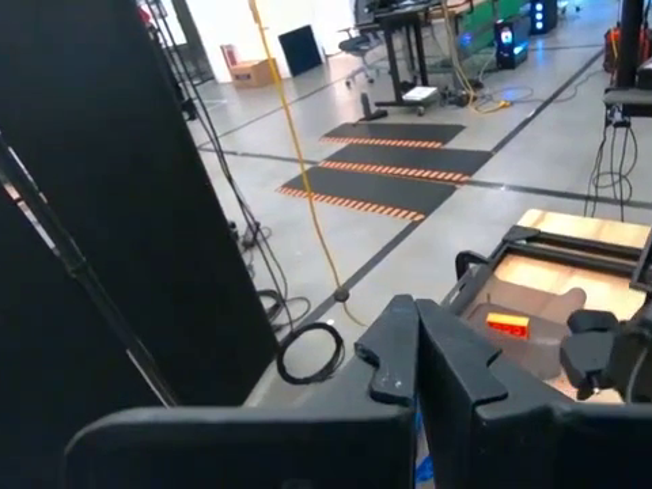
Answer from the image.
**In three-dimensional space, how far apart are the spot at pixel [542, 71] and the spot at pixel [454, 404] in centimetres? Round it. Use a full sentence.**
Measured point to point, the spot at pixel [542, 71] and the spot at pixel [454, 404] are 572 cm apart.

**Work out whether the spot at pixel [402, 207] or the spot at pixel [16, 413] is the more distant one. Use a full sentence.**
Between the spot at pixel [402, 207] and the spot at pixel [16, 413], the greater distance from the camera belongs to the spot at pixel [402, 207].

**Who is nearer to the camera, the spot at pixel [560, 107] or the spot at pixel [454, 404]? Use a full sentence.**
Out of the spot at pixel [560, 107] and the spot at pixel [454, 404], closest to the camera is the spot at pixel [454, 404].

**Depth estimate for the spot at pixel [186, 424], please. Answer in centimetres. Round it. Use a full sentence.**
The spot at pixel [186, 424] has a depth from the camera of 4 cm.

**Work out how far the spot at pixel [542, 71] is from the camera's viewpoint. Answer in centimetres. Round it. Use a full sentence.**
The camera is separated from the spot at pixel [542, 71] by 481 cm.

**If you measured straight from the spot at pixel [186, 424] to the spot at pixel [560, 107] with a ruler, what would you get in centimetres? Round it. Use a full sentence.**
The spot at pixel [560, 107] lies at a distance from the spot at pixel [186, 424] of about 447 cm.

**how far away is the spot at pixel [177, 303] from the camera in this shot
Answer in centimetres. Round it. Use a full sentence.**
Relative to the camera, the spot at pixel [177, 303] sits at a depth of 150 cm.

